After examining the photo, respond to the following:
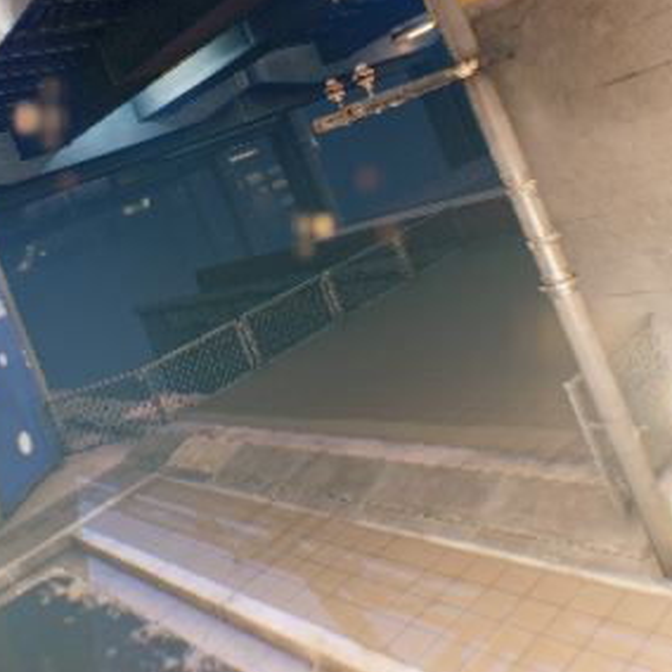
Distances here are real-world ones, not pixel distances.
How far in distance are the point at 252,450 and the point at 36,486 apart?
17.6 feet

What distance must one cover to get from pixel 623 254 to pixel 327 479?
4512 millimetres

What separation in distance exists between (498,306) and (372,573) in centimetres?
741

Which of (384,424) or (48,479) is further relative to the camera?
(48,479)

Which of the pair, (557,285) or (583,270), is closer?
(557,285)

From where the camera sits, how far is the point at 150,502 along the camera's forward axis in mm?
11771

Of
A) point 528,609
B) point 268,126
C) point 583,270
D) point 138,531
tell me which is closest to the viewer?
point 528,609

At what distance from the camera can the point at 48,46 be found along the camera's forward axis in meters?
18.6

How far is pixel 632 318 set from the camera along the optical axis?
7.95 metres

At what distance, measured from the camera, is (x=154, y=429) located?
1446 cm

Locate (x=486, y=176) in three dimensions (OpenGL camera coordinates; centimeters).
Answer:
(627, 708, -3359)

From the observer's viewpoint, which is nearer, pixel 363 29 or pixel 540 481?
pixel 540 481

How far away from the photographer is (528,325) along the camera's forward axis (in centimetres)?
1288

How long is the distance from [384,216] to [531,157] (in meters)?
25.8

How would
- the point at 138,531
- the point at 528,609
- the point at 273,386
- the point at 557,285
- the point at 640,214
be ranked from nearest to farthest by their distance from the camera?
the point at 557,285 → the point at 528,609 → the point at 640,214 → the point at 138,531 → the point at 273,386

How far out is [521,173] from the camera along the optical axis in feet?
19.4

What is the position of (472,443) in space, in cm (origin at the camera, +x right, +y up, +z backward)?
(146, -112, -960)

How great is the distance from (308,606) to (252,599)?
29.2 inches

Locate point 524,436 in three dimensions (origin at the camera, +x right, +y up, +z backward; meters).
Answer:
(1.98, -0.99, -9.33)

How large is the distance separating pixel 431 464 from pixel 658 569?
112 inches

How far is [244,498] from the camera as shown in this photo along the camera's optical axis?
10.8 m

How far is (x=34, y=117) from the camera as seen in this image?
24.4m

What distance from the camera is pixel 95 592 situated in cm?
1013
